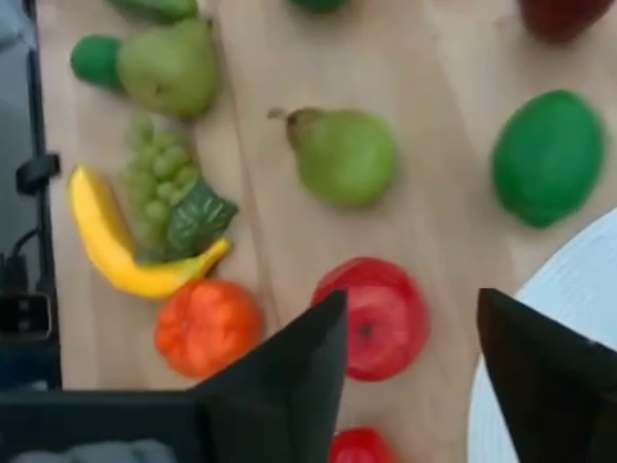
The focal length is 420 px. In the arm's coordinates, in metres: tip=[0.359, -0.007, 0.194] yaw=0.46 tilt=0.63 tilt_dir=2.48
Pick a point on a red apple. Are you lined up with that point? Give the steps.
Red apple: at (370, 319)
Going straight down, the gripper lands at: (471, 314)
Gap right in the picture ≈ -0.053 m
Gap up in the picture ≈ -0.004 m
Picture right, in the arm's axes = (cos(yaw), sin(yaw)) = (cos(0.46), sin(0.46)) = (0.896, 0.444)
Picture up, in the arm's axes = (-sin(yaw), cos(yaw)) = (-0.444, 0.896)
Move = gap right × picture right + gap up × picture up = -0.053 × (0.896, 0.444) + (-0.004) × (-0.444, 0.896) = (-0.046, -0.027) m
Target = tip + move = (0.359, -0.007) + (-0.046, -0.027) = (0.313, -0.034) m
Length of the move = √((-0.046)² + (-0.027)²) = 0.053 m
Lined up (within 0.02 m)? 0.053 ≥ 0.02, so no
